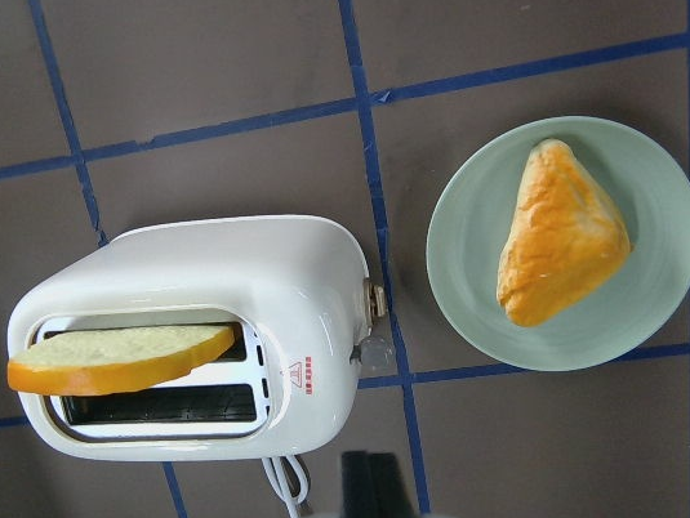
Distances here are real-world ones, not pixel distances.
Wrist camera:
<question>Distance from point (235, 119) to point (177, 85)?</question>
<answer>~5.3 centimetres.</answer>
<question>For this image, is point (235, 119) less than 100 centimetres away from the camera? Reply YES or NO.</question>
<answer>YES.</answer>
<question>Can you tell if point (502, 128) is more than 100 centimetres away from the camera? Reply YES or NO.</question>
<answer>NO.</answer>
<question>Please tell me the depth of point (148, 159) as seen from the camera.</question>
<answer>~49.7 centimetres.</answer>
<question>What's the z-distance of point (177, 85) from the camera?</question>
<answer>~47.7 centimetres.</answer>
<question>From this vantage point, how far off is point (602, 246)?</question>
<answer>~42.8 centimetres.</answer>
